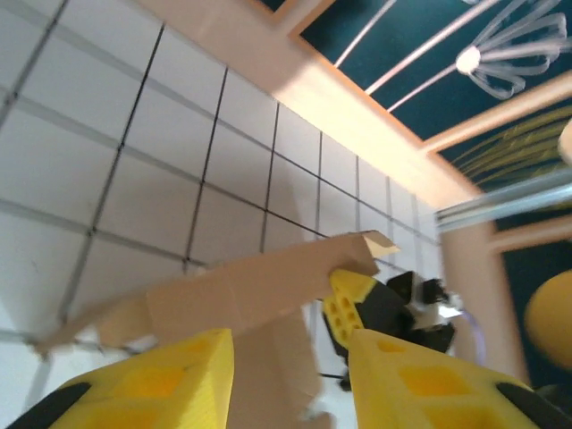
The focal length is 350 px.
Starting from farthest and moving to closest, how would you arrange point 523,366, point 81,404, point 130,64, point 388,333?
1. point 523,366
2. point 130,64
3. point 388,333
4. point 81,404

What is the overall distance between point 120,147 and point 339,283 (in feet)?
0.88

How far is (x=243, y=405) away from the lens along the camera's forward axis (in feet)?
1.26

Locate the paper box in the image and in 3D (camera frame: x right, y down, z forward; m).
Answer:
[224, 296], at (-0.040, 0.054, 0.238)

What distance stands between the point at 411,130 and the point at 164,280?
476 mm

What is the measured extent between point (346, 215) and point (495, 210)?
38.8cm

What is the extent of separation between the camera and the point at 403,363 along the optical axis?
71mm

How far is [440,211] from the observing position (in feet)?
2.80

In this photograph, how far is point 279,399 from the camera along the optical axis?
41.7 cm

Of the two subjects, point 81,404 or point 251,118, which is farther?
point 251,118

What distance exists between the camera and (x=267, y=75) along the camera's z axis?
529 millimetres

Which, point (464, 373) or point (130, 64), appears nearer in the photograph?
point (464, 373)

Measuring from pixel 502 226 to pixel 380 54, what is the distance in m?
0.51

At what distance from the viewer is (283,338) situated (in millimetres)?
447

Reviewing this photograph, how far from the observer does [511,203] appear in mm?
743

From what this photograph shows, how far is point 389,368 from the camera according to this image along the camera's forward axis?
0.07 meters

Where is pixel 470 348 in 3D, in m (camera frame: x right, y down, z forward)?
(0.381, 0.269, 0.717)

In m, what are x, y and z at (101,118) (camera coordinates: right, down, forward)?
(-0.195, -0.104, 0.374)
